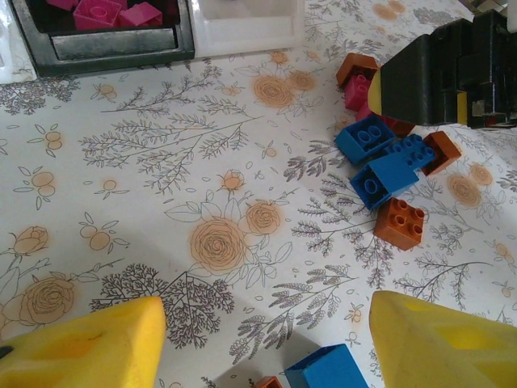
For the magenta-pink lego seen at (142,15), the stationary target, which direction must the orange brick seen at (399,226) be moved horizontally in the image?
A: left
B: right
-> A
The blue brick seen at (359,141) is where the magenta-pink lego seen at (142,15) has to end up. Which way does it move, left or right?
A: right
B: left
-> A
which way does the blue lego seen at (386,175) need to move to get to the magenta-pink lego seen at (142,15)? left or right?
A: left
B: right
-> A
